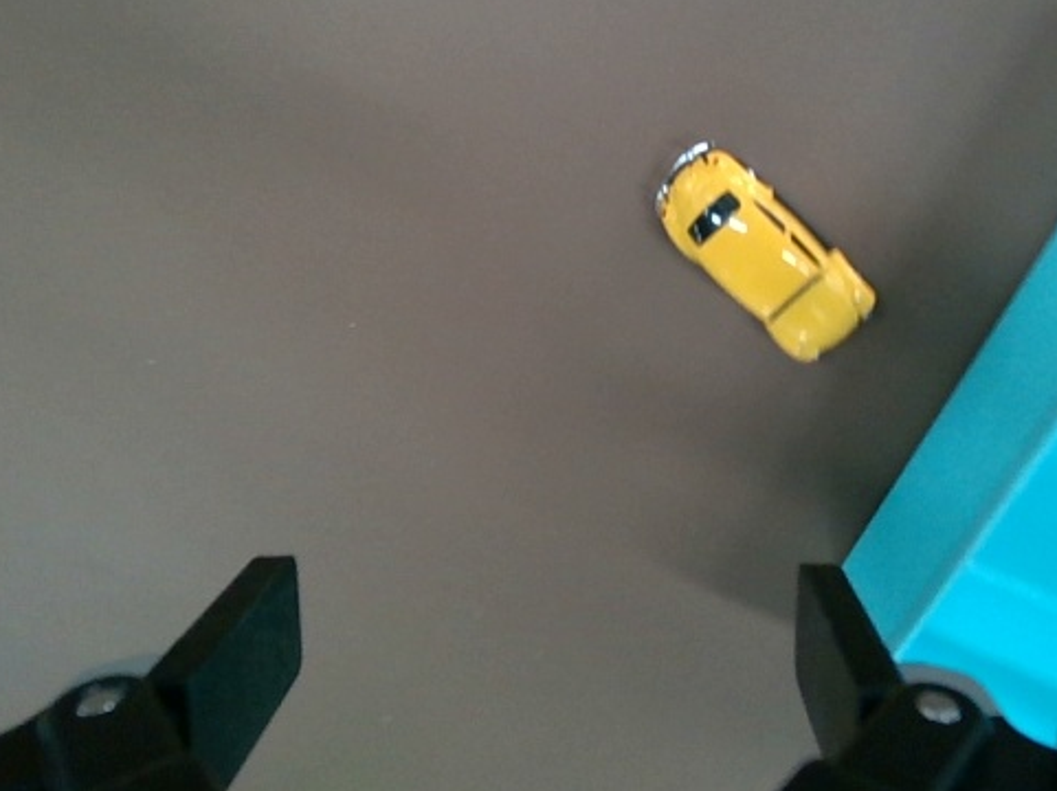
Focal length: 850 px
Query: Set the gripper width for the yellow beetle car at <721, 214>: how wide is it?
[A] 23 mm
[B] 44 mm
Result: [B]
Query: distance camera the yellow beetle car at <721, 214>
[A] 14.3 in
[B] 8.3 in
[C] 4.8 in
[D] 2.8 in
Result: [A]
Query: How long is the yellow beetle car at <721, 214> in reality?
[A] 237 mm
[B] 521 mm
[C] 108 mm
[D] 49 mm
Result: [C]
